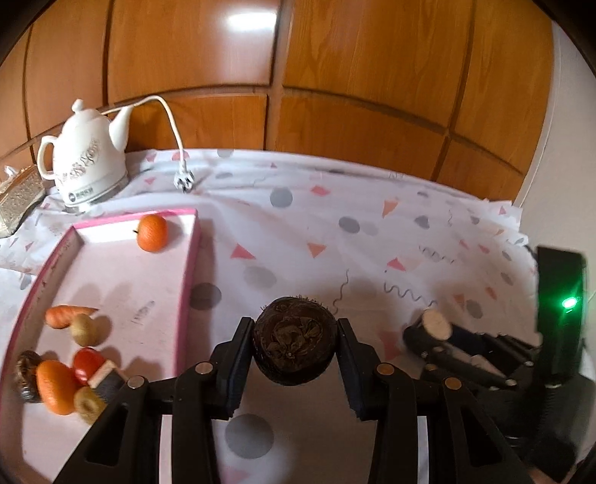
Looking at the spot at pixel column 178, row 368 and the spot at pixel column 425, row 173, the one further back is the spot at pixel column 425, row 173.
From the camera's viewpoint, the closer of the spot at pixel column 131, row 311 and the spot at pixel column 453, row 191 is the spot at pixel column 131, row 311.
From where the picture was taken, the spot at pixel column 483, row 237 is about 36 centimeters away.
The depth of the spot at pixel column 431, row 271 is 27 centimeters.
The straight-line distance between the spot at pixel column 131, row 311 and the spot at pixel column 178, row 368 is 8 centimeters.
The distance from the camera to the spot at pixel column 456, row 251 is 31 centimeters.
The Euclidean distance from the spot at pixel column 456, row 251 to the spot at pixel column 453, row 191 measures 25 centimeters.
